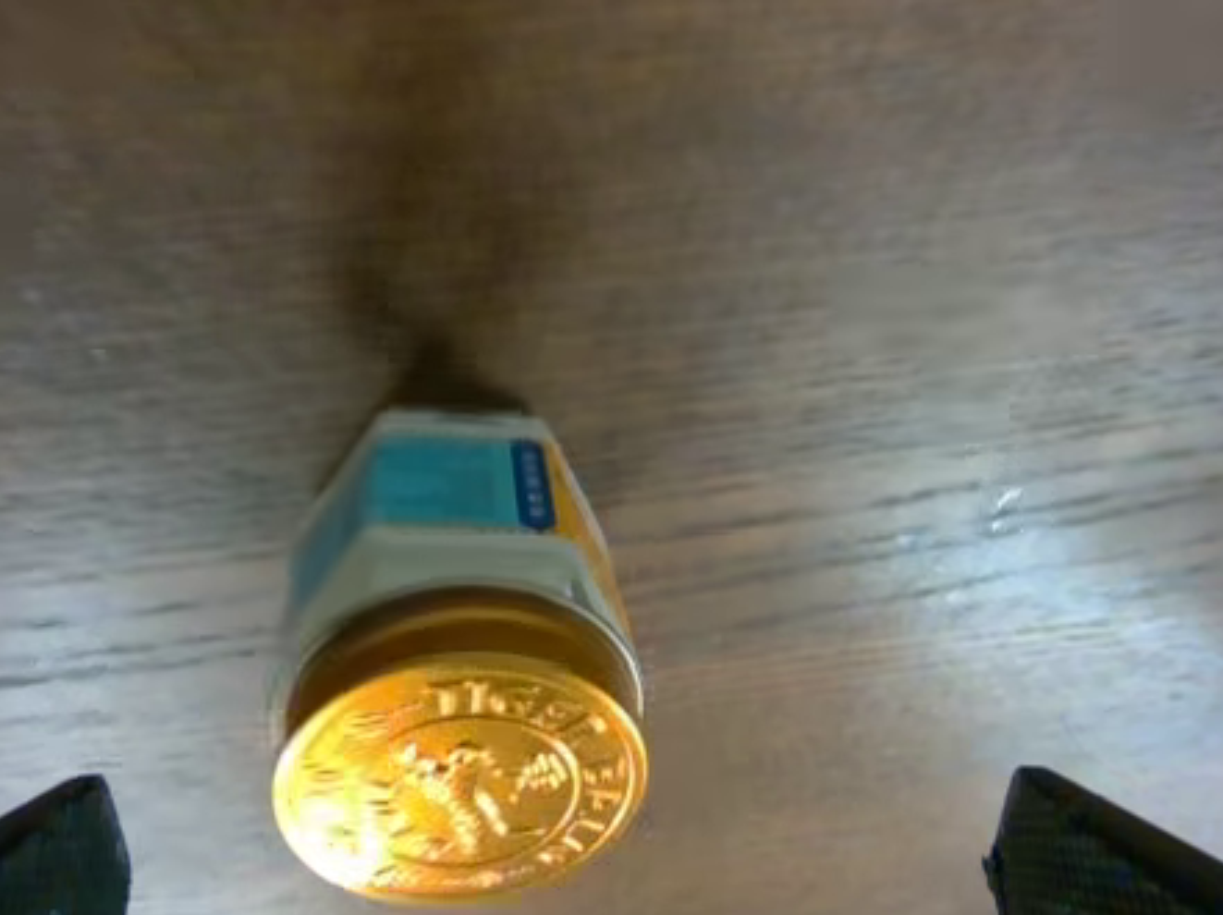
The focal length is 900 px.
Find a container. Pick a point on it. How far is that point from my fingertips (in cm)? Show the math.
Where the fingertips would meet: at (559, 818), depth ≈ 9.5 cm
Container: at (458, 786), depth ≈ 9.2 cm
Forward = object depth - fingertip depth = 9.2 - 9.5 = -0.3 cm
Right of the fingertips ≈ -1.0 cm
Down from the fingertips ≈ -0.5 cm
Distance = √(forward² + right² + down²) = √((-0.3)² + (-1.0)² + (-0.5)²) = 1.2 cm
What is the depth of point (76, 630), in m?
0.140
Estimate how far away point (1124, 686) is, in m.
0.174
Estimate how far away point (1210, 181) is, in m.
0.121
